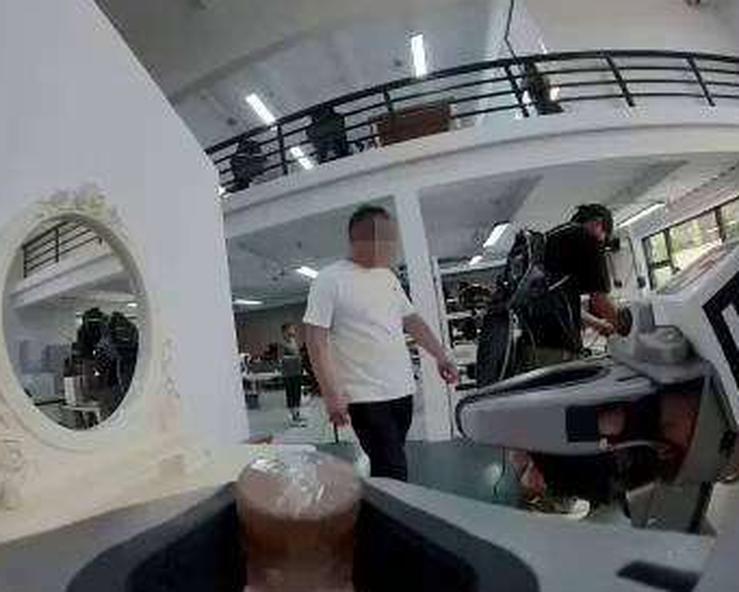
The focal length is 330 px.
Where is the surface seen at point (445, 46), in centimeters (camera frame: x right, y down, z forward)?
(129.2, -370.2, 443.2)

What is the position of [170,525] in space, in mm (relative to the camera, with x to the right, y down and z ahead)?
(-49, 60, 62)

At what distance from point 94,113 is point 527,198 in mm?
4283

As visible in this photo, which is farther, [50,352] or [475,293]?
[475,293]

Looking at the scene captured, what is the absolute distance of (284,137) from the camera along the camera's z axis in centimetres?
374.0

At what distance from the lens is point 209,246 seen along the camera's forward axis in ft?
4.50

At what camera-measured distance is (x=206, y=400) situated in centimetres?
113.2

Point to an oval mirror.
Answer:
[57, 332]

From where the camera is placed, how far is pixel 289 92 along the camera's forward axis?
467.2cm

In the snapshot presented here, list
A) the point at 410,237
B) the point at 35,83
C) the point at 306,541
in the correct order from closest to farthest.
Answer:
the point at 306,541, the point at 35,83, the point at 410,237

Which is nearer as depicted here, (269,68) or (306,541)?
(306,541)

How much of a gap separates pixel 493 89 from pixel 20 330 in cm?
465.8

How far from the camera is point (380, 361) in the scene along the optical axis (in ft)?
4.94

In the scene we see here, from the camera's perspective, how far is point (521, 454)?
204 mm

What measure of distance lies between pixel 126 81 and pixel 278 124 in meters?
3.12

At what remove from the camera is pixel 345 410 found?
1.35 metres

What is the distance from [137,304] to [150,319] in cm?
7.4

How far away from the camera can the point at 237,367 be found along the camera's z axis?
1.44 meters
